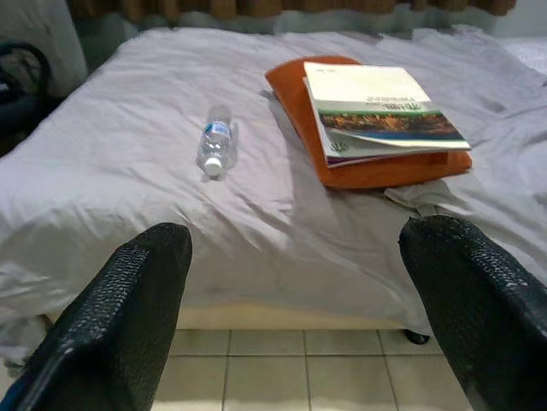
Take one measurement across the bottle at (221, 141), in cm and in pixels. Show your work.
Physical size ≈ 6.1 cm
Opposite edges: (201, 140), (234, 142)
Size in the image = √((234 - 201)² + (142 - 140)²) = 33 px
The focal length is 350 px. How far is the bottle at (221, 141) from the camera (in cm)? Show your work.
Depth = focal length · physical size / size in the image = 350 · 6.1 / 33 = 64.7 cm
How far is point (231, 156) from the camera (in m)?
0.632
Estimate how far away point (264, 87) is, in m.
0.900
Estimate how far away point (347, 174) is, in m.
0.479
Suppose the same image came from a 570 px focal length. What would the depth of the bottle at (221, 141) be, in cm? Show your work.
Depth = focal length · physical size / size in the image = 570 · 6.1 / 33 = 105.4 cm
